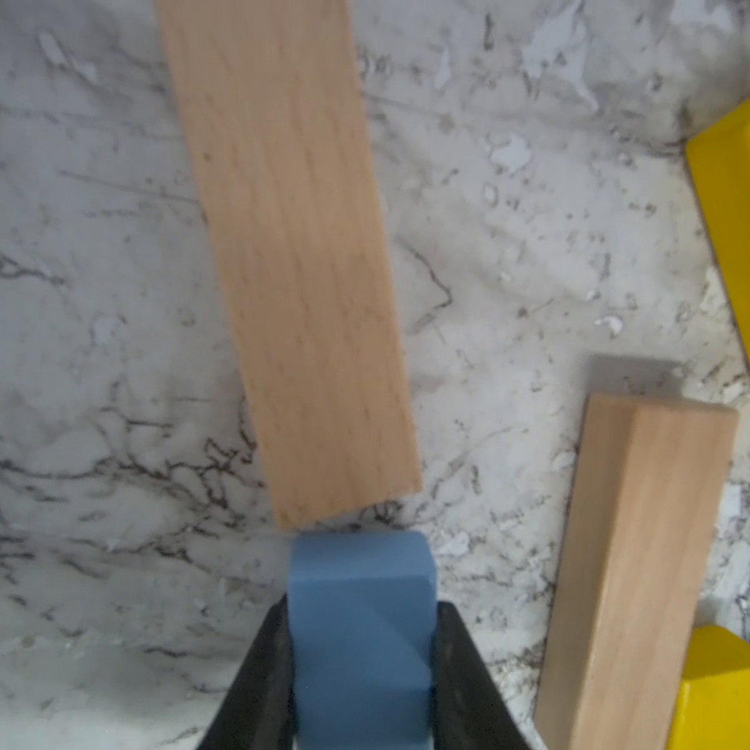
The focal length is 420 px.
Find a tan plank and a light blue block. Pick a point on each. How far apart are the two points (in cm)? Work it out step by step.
Tan plank: at (264, 64), depth ≈ 6.6 cm
Light blue block: at (359, 579), depth ≈ 7.9 cm
Offset in the image plane ≈ 8.3 cm
Depth offset = 7.9 - 6.6 = 1.3 cm
Total distance = √(offset in the image plane² + depth offset²) = √(8.3² + 1.3²) = 8.4 cm
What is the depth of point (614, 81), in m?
0.09
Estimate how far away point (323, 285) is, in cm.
7.3
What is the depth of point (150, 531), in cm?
8.8
